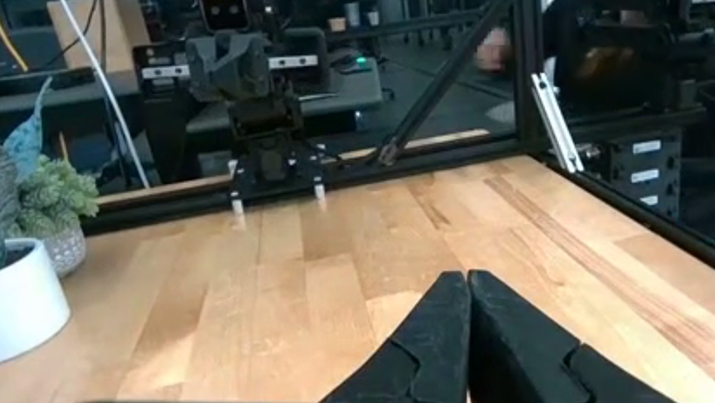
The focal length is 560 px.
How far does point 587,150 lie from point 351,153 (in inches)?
13.79

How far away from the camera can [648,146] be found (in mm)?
795

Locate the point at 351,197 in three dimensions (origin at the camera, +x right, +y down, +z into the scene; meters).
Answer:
(-0.006, -0.006, 0.738)

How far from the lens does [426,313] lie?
8.2cm

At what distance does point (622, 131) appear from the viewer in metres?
0.790

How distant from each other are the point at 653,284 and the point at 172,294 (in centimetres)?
43.3

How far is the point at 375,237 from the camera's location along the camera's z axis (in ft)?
1.981

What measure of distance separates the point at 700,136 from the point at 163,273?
2.569 feet

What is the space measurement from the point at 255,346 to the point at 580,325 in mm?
246

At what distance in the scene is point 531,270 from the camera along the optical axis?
1.577 feet

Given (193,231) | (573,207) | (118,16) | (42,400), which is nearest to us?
(42,400)

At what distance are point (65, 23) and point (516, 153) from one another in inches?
38.01

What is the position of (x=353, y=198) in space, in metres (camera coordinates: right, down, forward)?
(-0.004, -0.003, 0.730)

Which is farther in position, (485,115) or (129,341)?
(485,115)

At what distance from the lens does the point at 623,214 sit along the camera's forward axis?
55.2 centimetres

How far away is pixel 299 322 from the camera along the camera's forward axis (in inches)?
18.49

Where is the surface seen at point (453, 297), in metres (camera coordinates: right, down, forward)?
(0.015, 0.015, 0.087)

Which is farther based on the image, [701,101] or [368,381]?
[701,101]

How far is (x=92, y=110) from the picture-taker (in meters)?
1.061

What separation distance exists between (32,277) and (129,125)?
63.5 cm

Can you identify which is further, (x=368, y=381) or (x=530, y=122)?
(x=530, y=122)

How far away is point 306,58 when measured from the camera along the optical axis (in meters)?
0.582

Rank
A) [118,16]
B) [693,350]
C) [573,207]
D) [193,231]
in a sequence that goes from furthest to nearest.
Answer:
[118,16] > [193,231] > [573,207] > [693,350]
